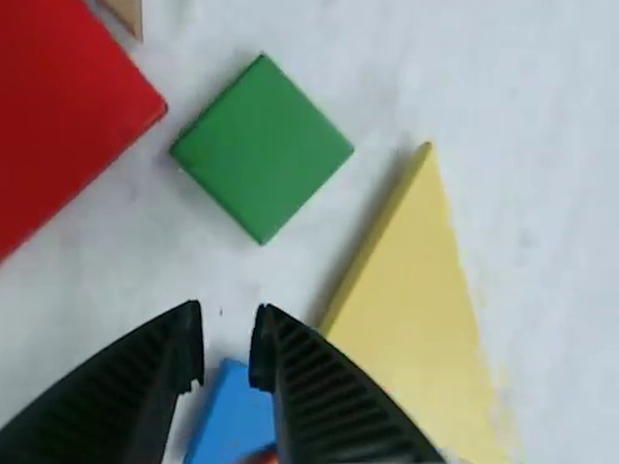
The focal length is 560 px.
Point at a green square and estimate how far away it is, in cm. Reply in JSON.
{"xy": [261, 149], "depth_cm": 15.3}
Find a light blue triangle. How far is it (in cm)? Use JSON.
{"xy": [236, 422], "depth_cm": 16.0}
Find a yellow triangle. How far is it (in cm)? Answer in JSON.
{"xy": [400, 315], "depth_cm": 16.0}
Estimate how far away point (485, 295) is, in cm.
16.5
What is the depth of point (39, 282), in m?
0.154
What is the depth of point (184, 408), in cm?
16.2
